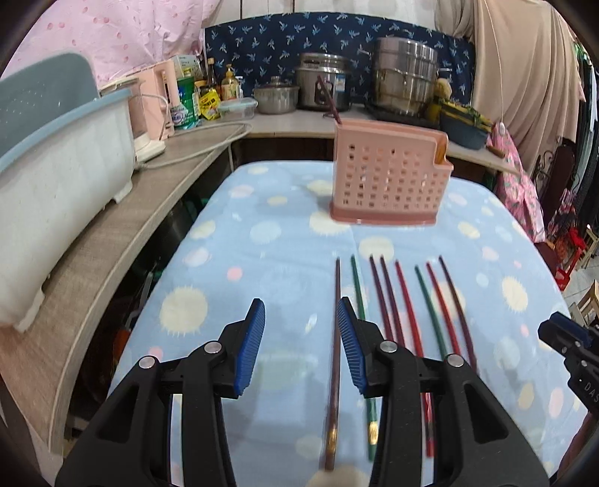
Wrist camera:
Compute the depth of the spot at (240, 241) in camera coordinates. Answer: about 319 millimeters
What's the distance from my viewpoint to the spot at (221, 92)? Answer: about 849 millimeters
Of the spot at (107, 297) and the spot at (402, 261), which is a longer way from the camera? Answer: the spot at (402, 261)
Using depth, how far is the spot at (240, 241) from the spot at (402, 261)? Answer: about 225 millimeters
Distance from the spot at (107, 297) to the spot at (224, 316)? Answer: about 137 millimeters
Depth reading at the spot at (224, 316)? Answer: about 231 millimeters
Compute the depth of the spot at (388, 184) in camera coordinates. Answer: about 301 millimeters
